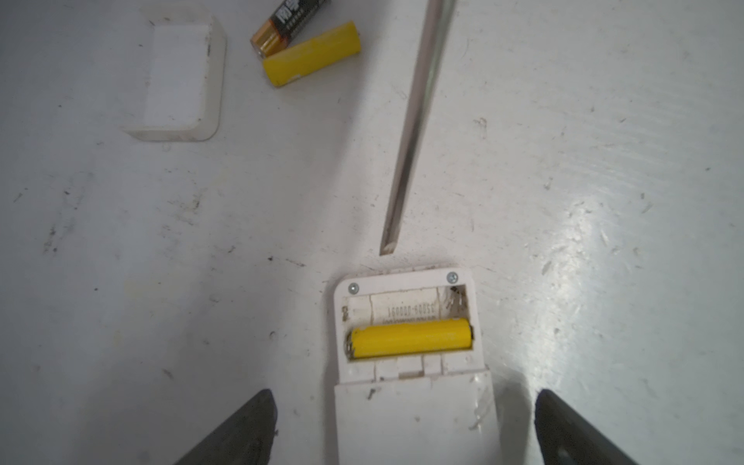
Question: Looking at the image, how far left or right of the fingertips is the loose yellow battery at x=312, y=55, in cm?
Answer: 3.5 to the left

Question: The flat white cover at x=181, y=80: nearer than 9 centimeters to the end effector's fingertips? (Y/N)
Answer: N

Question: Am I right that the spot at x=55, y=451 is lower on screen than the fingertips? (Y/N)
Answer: Y

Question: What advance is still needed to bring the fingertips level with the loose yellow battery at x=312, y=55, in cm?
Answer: 7.7

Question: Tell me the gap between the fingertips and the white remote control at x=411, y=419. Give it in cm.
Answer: 0.7

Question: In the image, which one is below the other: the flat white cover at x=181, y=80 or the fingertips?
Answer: the fingertips

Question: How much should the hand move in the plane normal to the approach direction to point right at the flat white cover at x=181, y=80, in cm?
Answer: 9.9 to the left; 10.0 up

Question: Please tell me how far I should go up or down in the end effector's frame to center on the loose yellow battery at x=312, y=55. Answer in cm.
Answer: 10.8 up

